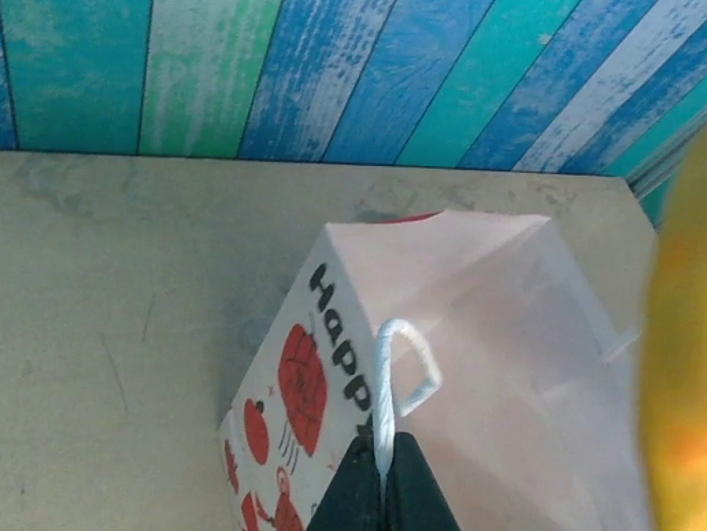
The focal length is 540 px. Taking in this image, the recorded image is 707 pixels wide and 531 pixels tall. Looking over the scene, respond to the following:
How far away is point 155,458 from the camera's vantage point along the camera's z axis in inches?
14.56

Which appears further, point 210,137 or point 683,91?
point 683,91

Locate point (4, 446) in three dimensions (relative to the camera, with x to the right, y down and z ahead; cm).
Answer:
(-22.0, 11.4, 34.2)

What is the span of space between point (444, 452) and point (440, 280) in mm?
125

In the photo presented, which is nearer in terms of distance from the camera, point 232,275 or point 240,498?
point 240,498

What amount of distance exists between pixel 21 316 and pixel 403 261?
12.24 inches

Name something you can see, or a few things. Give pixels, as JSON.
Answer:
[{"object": "thin white loop handle", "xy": [402, 358]}]

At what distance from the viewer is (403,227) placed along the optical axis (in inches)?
8.22

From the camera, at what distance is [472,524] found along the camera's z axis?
0.949 feet

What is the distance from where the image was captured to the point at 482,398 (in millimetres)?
273

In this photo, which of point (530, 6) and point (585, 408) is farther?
point (530, 6)

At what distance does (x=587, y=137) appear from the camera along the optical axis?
0.721 meters

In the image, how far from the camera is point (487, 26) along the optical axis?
0.509 meters

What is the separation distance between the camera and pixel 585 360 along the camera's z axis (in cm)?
22.0

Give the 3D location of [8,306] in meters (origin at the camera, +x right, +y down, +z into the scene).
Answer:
(-0.244, 0.029, 0.387)

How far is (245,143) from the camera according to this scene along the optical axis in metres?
0.549

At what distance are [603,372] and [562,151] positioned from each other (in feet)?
1.930

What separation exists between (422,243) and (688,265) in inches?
4.94
